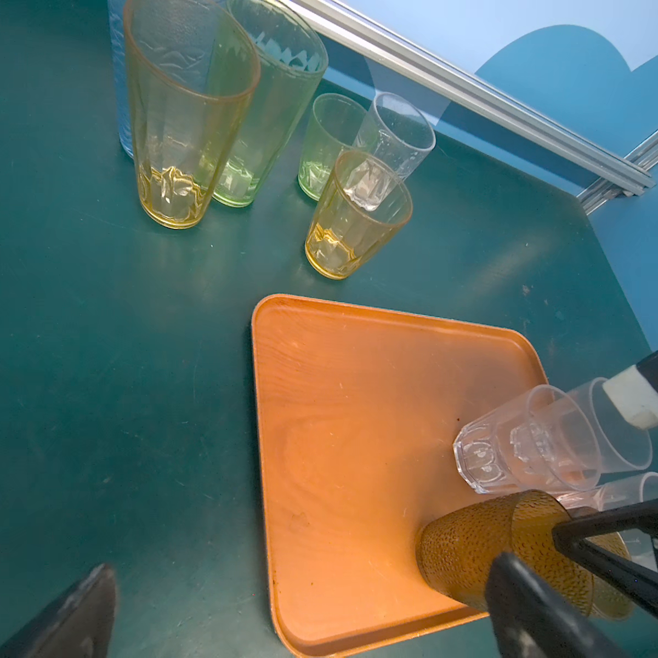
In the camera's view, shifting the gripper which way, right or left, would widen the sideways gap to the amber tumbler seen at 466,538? left
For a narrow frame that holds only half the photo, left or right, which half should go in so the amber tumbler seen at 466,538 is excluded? left
